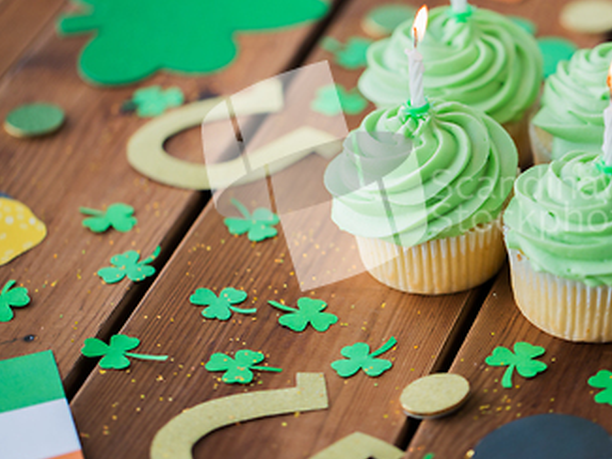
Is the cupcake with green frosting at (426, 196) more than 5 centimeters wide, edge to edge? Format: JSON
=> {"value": true}
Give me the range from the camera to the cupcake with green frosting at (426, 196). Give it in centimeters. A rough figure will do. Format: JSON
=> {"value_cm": 54}
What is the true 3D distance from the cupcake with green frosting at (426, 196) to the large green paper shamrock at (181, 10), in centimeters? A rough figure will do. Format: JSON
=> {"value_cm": 22}
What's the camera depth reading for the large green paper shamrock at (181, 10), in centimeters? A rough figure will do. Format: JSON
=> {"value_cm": 70}
